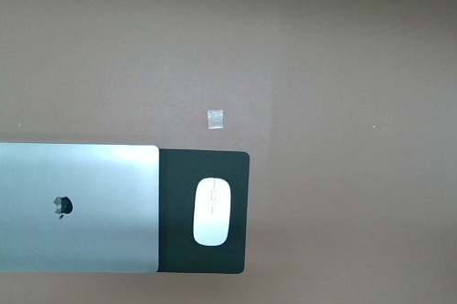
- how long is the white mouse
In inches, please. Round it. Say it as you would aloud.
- Four inches
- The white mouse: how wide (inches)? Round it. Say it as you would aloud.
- Two inches
